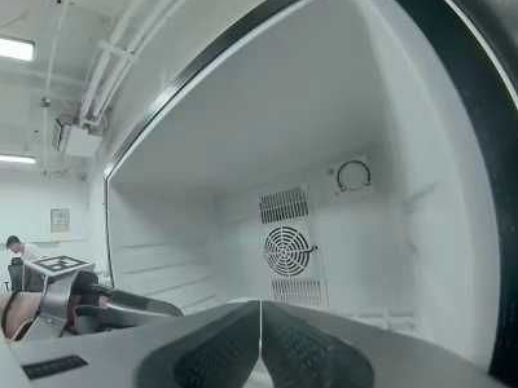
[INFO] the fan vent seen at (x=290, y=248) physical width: 3.2 inches
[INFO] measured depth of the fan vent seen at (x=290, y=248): 11.6 inches
